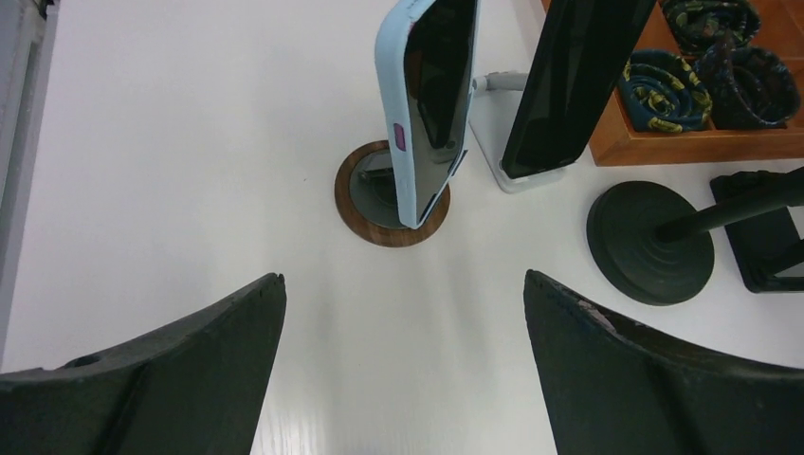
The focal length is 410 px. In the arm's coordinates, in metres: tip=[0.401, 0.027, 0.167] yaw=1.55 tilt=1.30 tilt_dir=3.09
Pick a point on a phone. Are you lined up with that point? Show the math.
Phone: pixel (428, 28)
Going straight down, the gripper lands at: (378, 343)
Offset right in the picture: about 0.005 m
Offset up in the picture: about 0.085 m
Picture right, in the arm's axes = (cos(yaw), sin(yaw)) = (cos(1.55), sin(1.55)) = (0.021, 1.000)
Picture up, in the arm's axes = (-sin(yaw), cos(yaw)) = (-1.000, 0.021)
Move = offset right * picture right + offset up * picture up = 0.005 * (0.021, 1.000) + 0.085 * (-1.000, 0.021) = (-0.085, 0.007) m
Target = tip + move = (0.401, 0.027) + (-0.085, 0.007) = (0.316, 0.034) m
Distance to move = sqrt((-0.085)^2 + 0.007^2) = 0.085 m
Lined up (within 0.02 m)? 0.085 >= 0.02, so no
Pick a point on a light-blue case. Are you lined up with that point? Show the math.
Light-blue case: pixel (400, 21)
Going straight down, the gripper lands at: (378, 343)
Offset right in the picture: about -0.006 m (measured parallel to the ground, though from here the point appears right of the landing spot)
Offset up in the picture: about 0.079 m
Picture right, in the arm's axes = (cos(yaw), sin(yaw)) = (cos(1.55), sin(1.55)) = (0.021, 1.000)
Picture up, in the arm's axes = (-sin(yaw), cos(yaw)) = (-1.000, 0.021)
Move = offset right * picture right + offset up * picture up = -0.006 * (0.021, 1.000) + 0.079 * (-1.000, 0.021) = (-0.079, -0.004) m
Target = tip + move = (0.401, 0.027) + (-0.079, -0.004) = (0.322, 0.023) m
Distance to move = sqrt((-0.079)^2 + (-0.004)^2) = 0.079 m
Lined up (within 0.02 m)? 0.079 >= 0.02, so no
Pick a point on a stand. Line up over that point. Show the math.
Stand: pixel (364, 179)
Going straight down, the gripper lands at: (378, 343)
Offset right in the picture: about -0.016 m
Offset up in the picture: about 0.121 m
Picture right, in the arm's axes = (cos(yaw), sin(yaw)) = (cos(1.55), sin(1.55)) = (0.021, 1.000)
Picture up, in the arm's axes = (-sin(yaw), cos(yaw)) = (-1.000, 0.021)
Move = offset right * picture right + offset up * picture up = -0.016 * (0.021, 1.000) + 0.121 * (-1.000, 0.021) = (-0.121, -0.013) m
Target = tip + move = (0.401, 0.027) + (-0.121, -0.013) = (0.280, 0.014) m
Distance to move = sqrt((-0.121)^2 + (-0.013)^2) = 0.122 m
Lined up already (within 0.02 m)? 0.122 >= 0.02, so no
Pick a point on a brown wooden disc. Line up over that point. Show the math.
Brown wooden disc: pixel (386, 237)
Going straight down, the gripper lands at: (378, 343)
Offset right in the picture: about 0.003 m
Offset up in the picture: about 0.078 m
Picture right, in the arm's axes = (cos(yaw), sin(yaw)) = (cos(1.55), sin(1.55)) = (0.021, 1.000)
Picture up, in the arm's axes = (-sin(yaw), cos(yaw)) = (-1.000, 0.021)
Move = offset right * picture right + offset up * picture up = 0.003 * (0.021, 1.000) + 0.078 * (-1.000, 0.021) = (-0.078, 0.005) m
Target = tip + move = (0.401, 0.027) + (-0.078, 0.005) = (0.323, 0.032) m
Distance to move = sqrt((-0.078)^2 + 0.005^2) = 0.078 m
Lined up already (within 0.02 m)? 0.078 >= 0.02, so no
